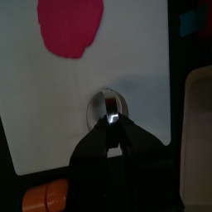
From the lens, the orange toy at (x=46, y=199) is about twenty-one centimetres away.
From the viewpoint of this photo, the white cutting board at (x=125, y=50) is twenty centimetres away.
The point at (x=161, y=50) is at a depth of twenty centimetres.
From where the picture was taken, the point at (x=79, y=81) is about twenty centimetres away.
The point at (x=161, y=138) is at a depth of twenty-three centimetres.
